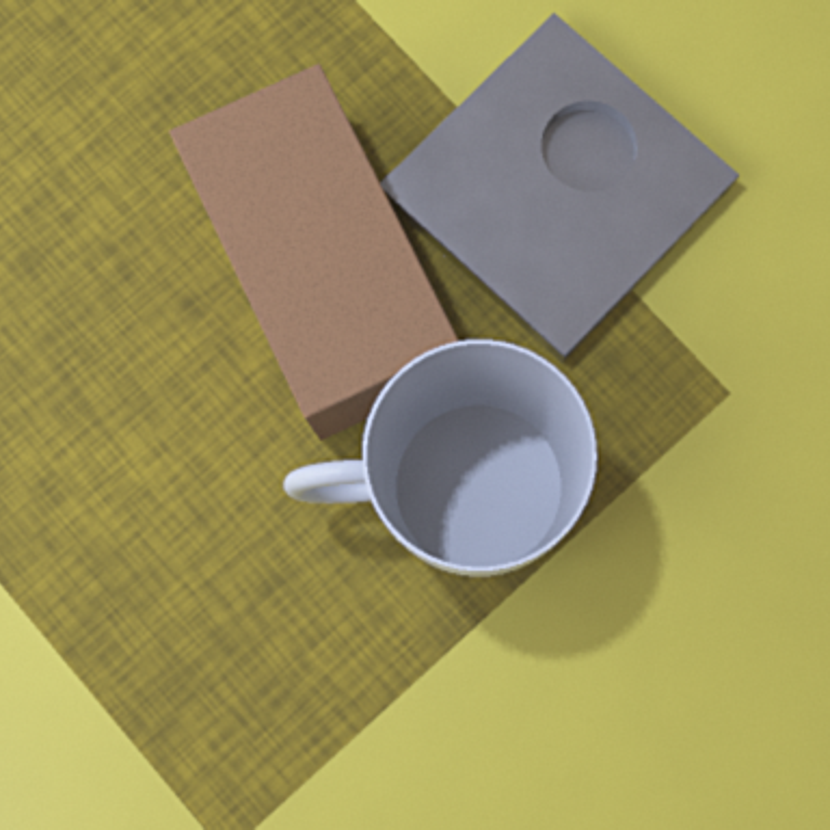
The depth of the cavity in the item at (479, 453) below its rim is 10.3 centimeters.
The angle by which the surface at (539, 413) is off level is 84°.
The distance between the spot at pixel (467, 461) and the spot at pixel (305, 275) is 12.2 centimeters.
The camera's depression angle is 79°.
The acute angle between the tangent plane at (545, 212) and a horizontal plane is 0°.
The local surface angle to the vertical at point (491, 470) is 90°.
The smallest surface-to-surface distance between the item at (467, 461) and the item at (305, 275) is 0.8 centimeters.
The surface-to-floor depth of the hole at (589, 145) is 1.1 centimeters.
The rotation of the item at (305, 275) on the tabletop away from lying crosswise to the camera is 64°.
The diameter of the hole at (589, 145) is 4.9 centimeters.
